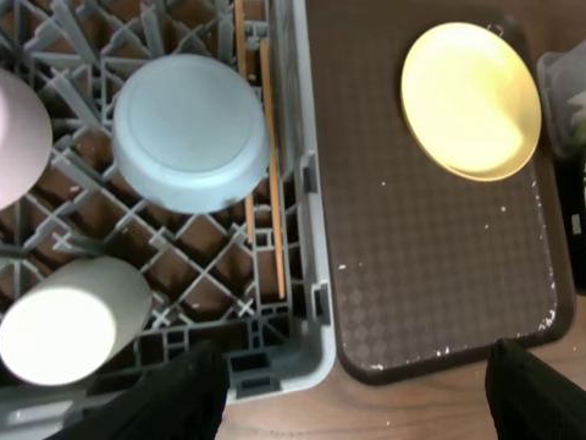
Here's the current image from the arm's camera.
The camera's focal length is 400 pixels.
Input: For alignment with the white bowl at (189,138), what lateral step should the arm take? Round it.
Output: Left: 11 cm
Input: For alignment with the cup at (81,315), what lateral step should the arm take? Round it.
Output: Left: 15 cm
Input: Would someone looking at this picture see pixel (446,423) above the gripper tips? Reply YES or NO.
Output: NO
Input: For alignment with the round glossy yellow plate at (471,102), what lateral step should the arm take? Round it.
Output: Right: 14 cm
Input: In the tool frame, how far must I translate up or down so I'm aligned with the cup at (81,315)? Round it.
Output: Down: 8 cm
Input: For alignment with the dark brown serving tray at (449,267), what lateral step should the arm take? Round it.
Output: Right: 11 cm
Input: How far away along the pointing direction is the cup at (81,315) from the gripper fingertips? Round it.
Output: About 11 cm
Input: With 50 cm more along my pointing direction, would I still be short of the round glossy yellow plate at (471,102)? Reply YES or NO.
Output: NO
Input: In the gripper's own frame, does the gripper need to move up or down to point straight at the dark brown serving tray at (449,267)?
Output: Down
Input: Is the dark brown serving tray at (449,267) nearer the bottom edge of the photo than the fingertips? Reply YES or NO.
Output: NO
